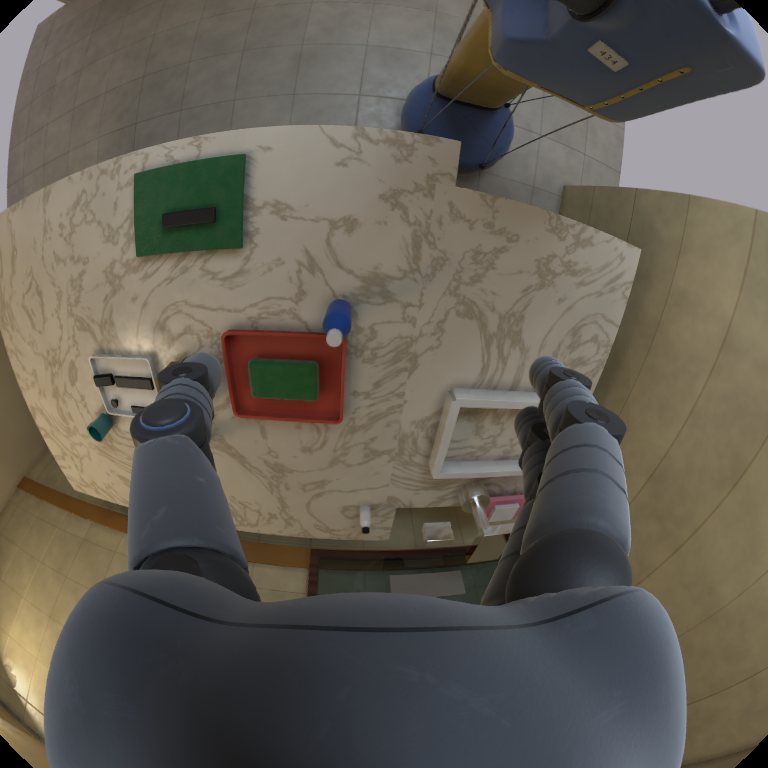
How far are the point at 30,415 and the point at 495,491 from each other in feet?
10.650

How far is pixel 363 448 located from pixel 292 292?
1.818 ft

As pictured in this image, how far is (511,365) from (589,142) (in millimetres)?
1641

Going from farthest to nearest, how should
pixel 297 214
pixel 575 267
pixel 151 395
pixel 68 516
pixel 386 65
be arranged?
pixel 68 516
pixel 386 65
pixel 151 395
pixel 575 267
pixel 297 214

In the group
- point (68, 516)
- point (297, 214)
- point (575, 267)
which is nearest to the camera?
point (297, 214)

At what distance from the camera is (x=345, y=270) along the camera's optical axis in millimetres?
730

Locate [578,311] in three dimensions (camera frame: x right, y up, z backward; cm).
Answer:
(59.7, 22.3, -81.8)

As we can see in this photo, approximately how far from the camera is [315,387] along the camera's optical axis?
848 mm

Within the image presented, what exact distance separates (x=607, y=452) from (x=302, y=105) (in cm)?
179.7

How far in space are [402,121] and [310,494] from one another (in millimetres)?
1708

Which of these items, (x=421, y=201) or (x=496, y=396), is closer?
(x=421, y=201)

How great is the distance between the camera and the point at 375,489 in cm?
114.7

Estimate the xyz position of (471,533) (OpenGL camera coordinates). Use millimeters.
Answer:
(502, -857, -1611)

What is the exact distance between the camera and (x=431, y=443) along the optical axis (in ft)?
3.416

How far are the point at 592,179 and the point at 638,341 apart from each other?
45.02 inches

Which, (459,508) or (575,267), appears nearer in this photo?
(575,267)

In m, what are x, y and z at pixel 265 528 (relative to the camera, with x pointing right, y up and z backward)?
(-0.545, -0.664, -1.266)

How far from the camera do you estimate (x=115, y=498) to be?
45.84 inches

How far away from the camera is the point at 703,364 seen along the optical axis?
0.647 m

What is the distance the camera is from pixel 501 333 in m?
0.845

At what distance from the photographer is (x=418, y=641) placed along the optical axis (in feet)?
0.078

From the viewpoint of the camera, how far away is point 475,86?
781 millimetres

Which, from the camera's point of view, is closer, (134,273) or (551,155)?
(134,273)
